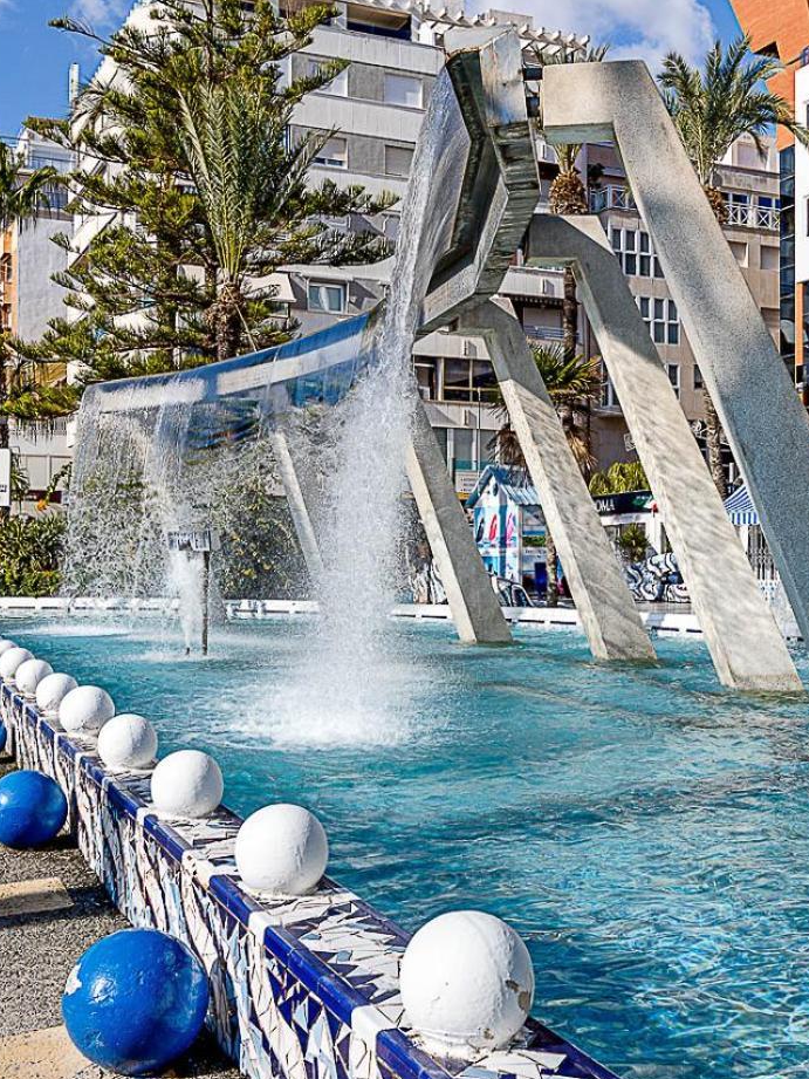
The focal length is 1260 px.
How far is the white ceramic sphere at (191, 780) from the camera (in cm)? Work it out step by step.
Opposite edges: (150, 784), (223, 784)
Actual size ≈ 24.7 cm
Size in the image = 223 - 150 = 73 px
Depth = focal length · actual size / size in the image = 1260 · 24.7 / 73 = 426.3 cm
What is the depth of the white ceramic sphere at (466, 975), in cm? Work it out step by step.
Opposite edges: (466, 910), (466, 1057)
Actual size ≈ 28.4 cm
Size in the image = 1057 - 910 = 147 px
Depth = focal length · actual size / size in the image = 1260 · 28.4 / 147 = 243.4 cm
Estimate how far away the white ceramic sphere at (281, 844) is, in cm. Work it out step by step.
Opposite edges: (234, 849), (328, 849)
Actual size ≈ 25.5 cm
Size in the image = 328 - 234 = 94 px
Depth = focal length · actual size / size in the image = 1260 · 25.5 / 94 = 341.8 cm
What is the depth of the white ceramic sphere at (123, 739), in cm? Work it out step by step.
Opposite edges: (96, 742), (158, 742)
Actual size ≈ 25.3 cm
Size in the image = 158 - 96 = 62 px
Depth = focal length · actual size / size in the image = 1260 · 25.3 / 62 = 514.2 cm
